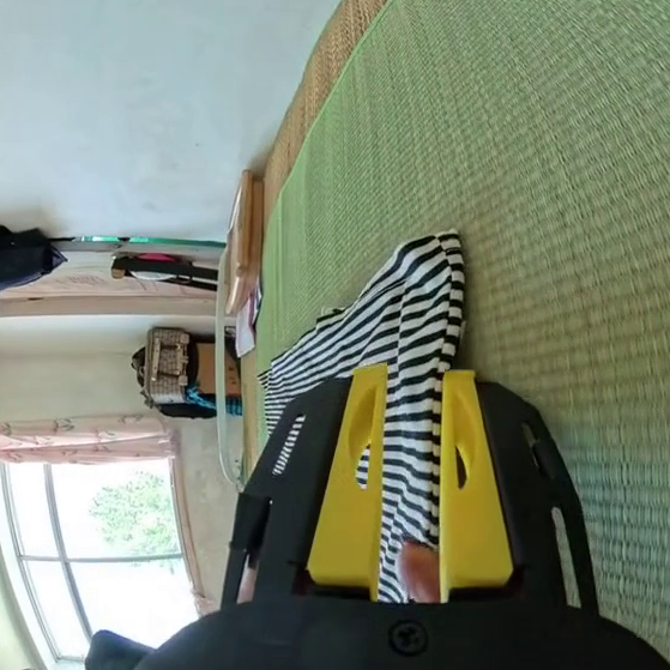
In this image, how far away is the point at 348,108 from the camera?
438 millimetres

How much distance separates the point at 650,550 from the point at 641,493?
0.086 feet

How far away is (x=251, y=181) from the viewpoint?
1078mm

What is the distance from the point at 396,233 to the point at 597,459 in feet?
0.798

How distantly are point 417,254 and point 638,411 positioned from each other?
163mm

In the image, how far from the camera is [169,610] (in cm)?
297.5

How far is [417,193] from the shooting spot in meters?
0.266

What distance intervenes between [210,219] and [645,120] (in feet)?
5.060

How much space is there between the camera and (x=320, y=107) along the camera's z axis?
57.0cm

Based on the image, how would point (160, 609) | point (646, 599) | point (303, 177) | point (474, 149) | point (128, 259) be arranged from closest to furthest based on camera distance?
point (646, 599), point (474, 149), point (303, 177), point (128, 259), point (160, 609)

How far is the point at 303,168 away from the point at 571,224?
582mm

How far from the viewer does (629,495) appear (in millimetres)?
90

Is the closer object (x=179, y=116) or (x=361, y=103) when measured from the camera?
(x=361, y=103)

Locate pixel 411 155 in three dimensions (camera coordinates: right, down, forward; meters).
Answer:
(0.061, -0.163, 0.278)

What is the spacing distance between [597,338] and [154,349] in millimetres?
3028

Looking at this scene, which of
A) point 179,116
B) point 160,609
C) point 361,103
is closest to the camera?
point 361,103

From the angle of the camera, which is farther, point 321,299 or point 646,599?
point 321,299

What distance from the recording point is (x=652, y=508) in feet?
0.260

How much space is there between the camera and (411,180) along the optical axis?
0.903 ft

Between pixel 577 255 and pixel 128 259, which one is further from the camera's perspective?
pixel 128 259

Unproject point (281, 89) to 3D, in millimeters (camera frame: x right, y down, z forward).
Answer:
(-182, -677, 815)

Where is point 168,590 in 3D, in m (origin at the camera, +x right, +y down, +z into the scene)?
(-2.136, 2.808, 3.045)

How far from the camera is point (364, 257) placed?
0.351m
